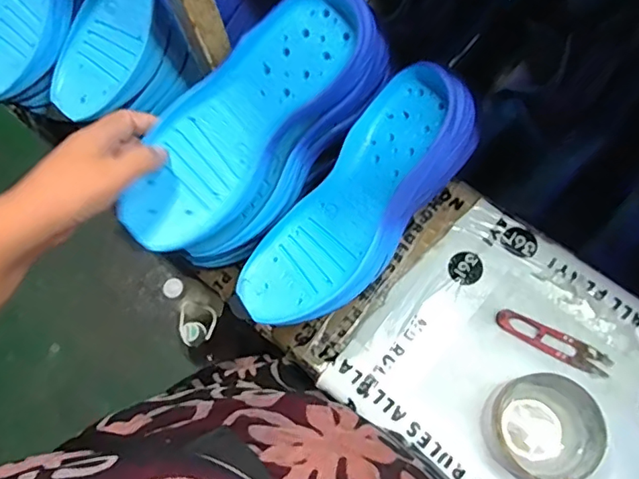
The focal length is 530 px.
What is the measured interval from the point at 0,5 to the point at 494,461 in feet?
2.049

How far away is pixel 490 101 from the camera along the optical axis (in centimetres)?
59.8

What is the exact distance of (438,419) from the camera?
0.469m

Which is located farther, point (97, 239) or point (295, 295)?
point (97, 239)

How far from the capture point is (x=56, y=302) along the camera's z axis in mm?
1260

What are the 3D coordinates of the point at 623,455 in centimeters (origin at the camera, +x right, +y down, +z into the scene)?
(25.8, 18.3, 45.3)

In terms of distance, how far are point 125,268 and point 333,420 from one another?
994 mm

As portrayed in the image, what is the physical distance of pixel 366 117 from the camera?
1.427 feet

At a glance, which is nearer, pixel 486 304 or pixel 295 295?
pixel 295 295

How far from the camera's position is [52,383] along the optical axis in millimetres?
1215

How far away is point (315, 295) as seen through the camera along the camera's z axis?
0.436 meters

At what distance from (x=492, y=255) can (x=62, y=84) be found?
0.440 metres

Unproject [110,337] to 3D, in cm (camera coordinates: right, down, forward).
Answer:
(-48.3, 22.5, 123.1)

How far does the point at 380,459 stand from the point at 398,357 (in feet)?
0.495

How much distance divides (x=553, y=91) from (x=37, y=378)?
1203mm

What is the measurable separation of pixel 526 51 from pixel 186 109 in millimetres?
384

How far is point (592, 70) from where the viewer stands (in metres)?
0.581

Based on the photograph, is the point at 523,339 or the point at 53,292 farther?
the point at 53,292

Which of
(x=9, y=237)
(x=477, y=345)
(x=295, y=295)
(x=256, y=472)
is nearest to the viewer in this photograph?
(x=256, y=472)

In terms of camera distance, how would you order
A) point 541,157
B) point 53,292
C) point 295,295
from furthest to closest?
point 53,292 > point 541,157 > point 295,295

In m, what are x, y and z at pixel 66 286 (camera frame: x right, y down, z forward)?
(-0.601, 0.111, 1.265)

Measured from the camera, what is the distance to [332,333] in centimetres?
50.6

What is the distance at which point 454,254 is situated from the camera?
516 millimetres
